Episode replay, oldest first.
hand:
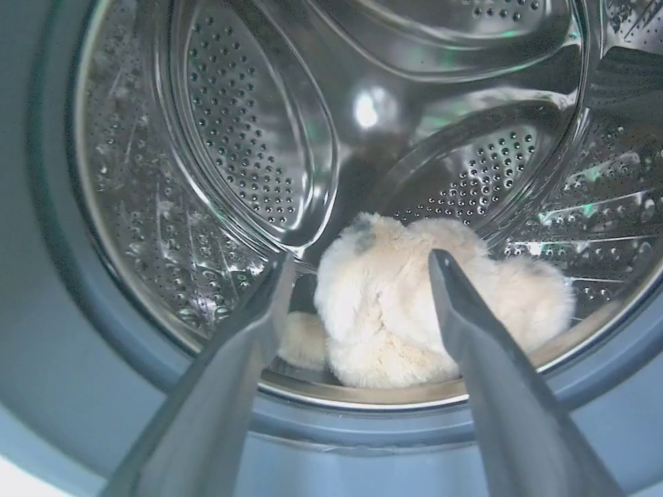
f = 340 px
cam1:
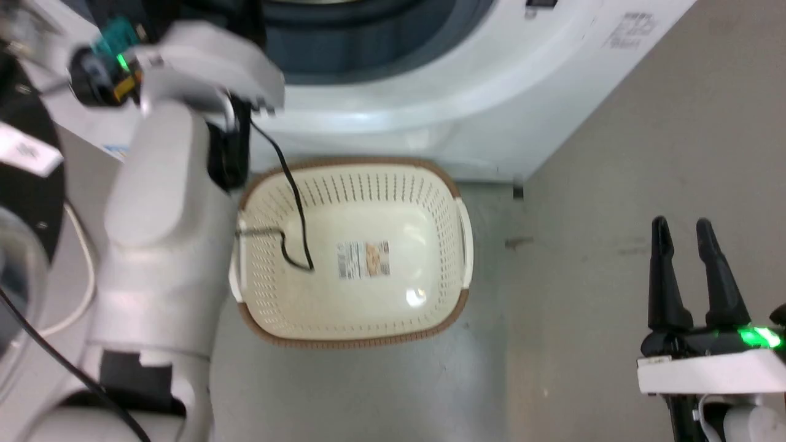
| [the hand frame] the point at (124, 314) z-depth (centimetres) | 18.2 |
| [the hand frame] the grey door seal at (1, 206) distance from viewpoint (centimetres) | 11.6 |
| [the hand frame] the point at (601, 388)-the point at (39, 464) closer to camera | point at (39, 464) |
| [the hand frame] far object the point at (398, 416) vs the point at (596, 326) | point at (398, 416) |
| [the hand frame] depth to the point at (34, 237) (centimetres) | 13.5 |
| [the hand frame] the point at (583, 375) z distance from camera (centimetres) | 19.1 |
